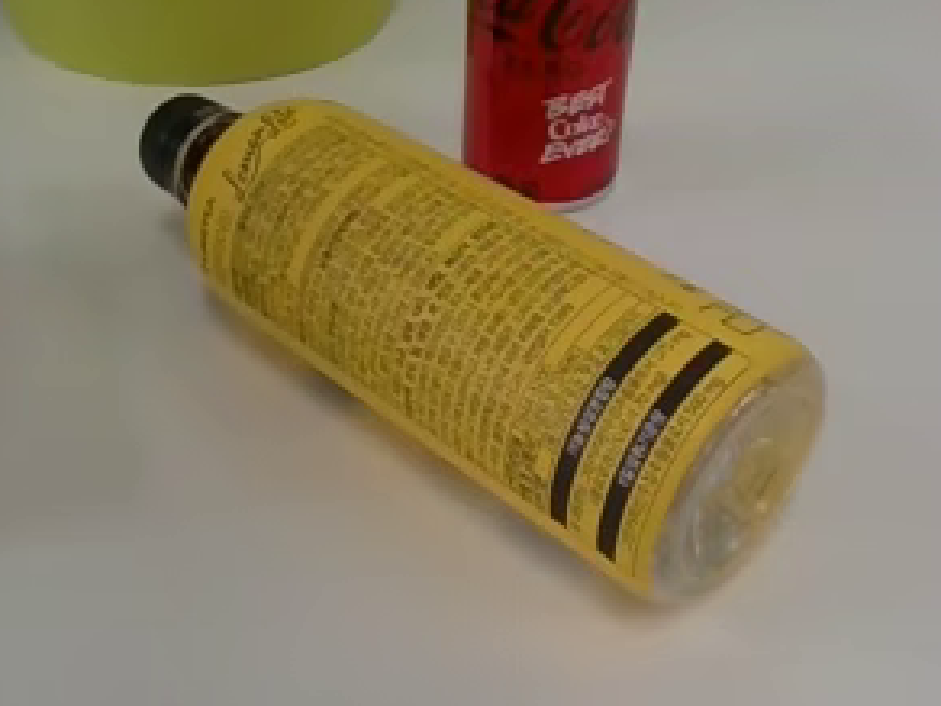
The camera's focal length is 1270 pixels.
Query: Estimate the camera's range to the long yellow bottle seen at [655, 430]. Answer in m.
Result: 0.247
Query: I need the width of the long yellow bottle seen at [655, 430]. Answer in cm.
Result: 6.0
